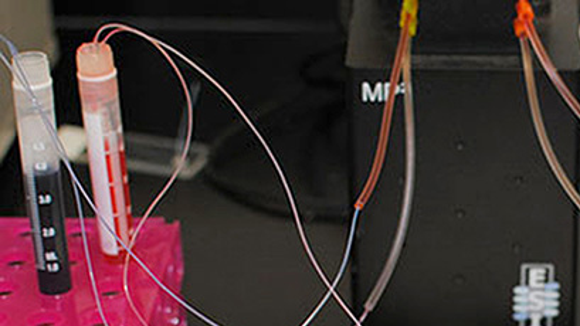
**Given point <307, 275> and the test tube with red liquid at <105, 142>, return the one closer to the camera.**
The test tube with red liquid at <105, 142>.

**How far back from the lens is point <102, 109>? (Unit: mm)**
Around 648 mm.

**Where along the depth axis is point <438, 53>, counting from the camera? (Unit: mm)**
Around 660 mm.

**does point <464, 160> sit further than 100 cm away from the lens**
No.

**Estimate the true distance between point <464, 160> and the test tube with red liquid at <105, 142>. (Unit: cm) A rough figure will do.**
Around 13 cm.

